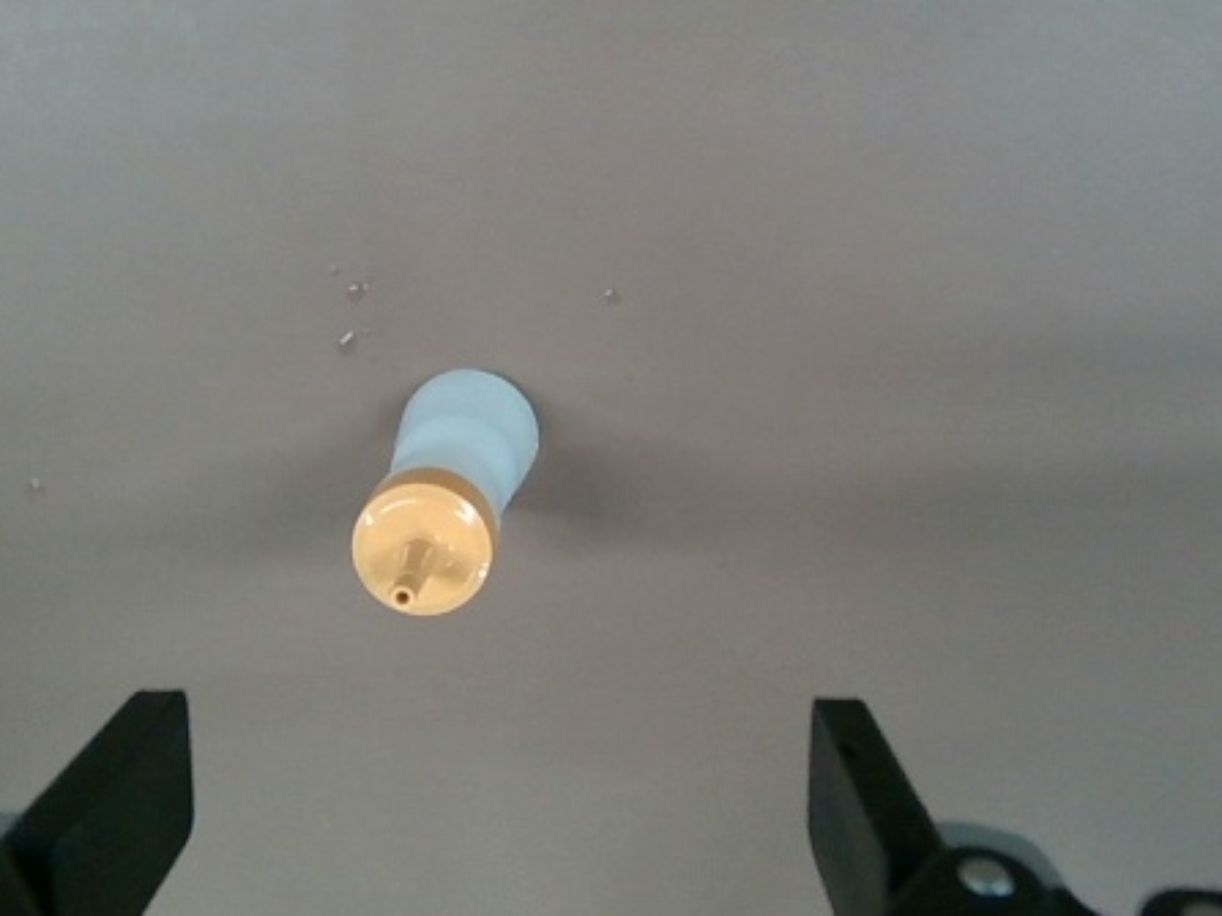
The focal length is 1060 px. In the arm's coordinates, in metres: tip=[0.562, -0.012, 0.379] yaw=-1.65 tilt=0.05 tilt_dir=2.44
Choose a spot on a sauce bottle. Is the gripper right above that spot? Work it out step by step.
Sauce bottle: at (444, 493)
Where the gripper would land: (571, 334)
Error right in the image ~ -0.043 m
Error up in the image ~ -0.035 m
Image right, in the arm's axes = (cos(yaw), sin(yaw)) = (cos(-1.65), sin(-1.65)) = (-0.079, -0.997)
Image up, in the arm's axes = (-sin(yaw), cos(yaw)) = (0.997, -0.079)
Move = error right * image right + error up * image up = -0.043 * (-0.079, -0.997) + (-0.035) * (0.997, -0.079) = (-0.031, 0.046) m
Goal = tip + move = (0.562, -0.012) + (-0.031, 0.046) = (0.531, 0.034) m
Length of the move = sqrt((-0.031)**2 + 0.046**2) = 0.055 m
Lined up (within 0.02 m)? 0.055 >= 0.02, so no
